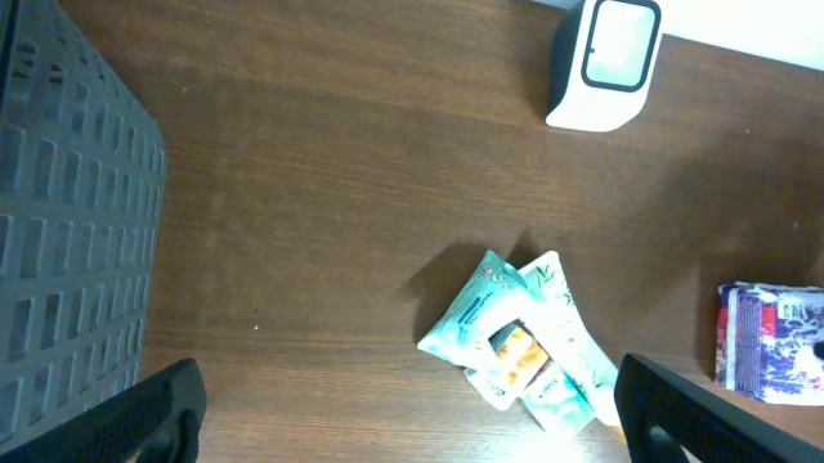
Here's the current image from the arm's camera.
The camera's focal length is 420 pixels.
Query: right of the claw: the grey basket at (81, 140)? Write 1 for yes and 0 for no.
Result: 0
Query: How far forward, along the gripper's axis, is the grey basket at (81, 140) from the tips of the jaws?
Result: 0.148 metres
